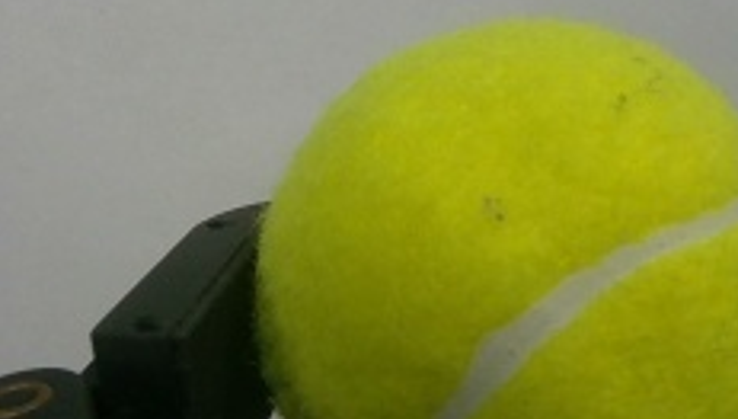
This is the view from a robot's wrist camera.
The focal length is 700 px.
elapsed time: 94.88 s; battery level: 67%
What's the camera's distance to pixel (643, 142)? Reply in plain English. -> 6.6 centimetres from the camera.
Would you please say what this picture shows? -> The picture shows a close-up of a bright yellow tennis ball with a pale curved seam, next to a dark mechanical part, against a plain grey background.
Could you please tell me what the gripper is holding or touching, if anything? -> The dark gripper part appears to be touching a yellow tennis ball.
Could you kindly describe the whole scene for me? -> A fuzzy yellow tennis ball with a whitish seam and a few small dark marks fills much of the right side of the view. To its left is a black, angular mechanical part, with a rounded dark piece bearing a brownish ring in the lower left corner. The background is a plain, light grey surface.
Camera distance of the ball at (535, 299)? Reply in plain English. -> That's 6.2 centimetres.
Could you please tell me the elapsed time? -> 94.88 s
